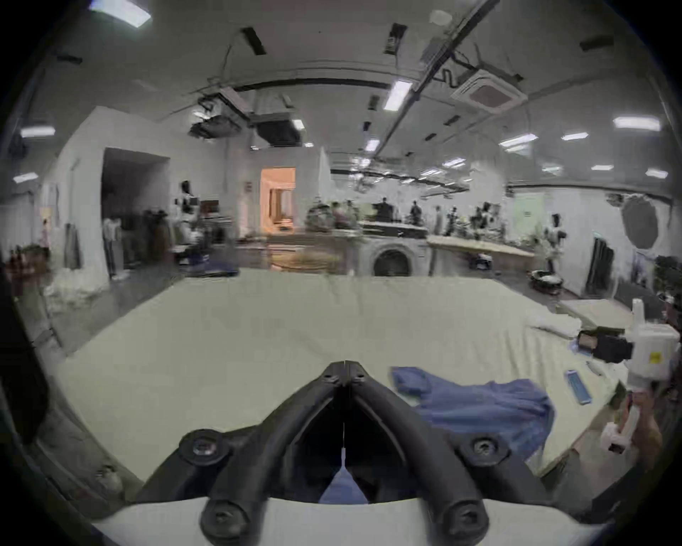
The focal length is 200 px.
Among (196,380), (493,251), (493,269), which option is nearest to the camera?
(196,380)

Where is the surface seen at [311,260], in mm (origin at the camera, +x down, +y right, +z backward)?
(-137, -306, -2060)

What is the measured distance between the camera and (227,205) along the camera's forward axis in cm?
537.3

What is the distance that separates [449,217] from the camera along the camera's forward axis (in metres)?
6.220

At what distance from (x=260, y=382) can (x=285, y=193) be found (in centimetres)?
685.6

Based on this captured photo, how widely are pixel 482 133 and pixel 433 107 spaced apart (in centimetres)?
197.0

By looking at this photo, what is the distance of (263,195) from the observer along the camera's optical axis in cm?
621.3

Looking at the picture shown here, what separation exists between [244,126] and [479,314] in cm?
721.8

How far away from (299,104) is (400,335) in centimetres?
857.0

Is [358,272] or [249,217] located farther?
[249,217]

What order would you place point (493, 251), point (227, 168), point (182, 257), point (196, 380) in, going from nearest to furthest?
point (196, 380) < point (493, 251) < point (182, 257) < point (227, 168)

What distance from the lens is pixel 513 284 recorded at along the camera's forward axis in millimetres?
3131

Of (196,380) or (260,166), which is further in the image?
(260,166)

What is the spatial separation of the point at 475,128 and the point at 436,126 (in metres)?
2.180

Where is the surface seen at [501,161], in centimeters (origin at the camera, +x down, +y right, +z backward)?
(-391.1, 556.1, -488.3)

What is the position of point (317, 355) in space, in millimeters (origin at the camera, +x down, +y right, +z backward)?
(215, -65, -505)

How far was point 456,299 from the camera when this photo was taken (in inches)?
34.91

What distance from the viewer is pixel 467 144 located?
5.582 m

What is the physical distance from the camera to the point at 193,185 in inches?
160.89

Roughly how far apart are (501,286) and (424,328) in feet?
3.015

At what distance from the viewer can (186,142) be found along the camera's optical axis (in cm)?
343.2

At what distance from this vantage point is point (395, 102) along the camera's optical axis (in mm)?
3167

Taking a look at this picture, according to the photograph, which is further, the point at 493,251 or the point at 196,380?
the point at 493,251
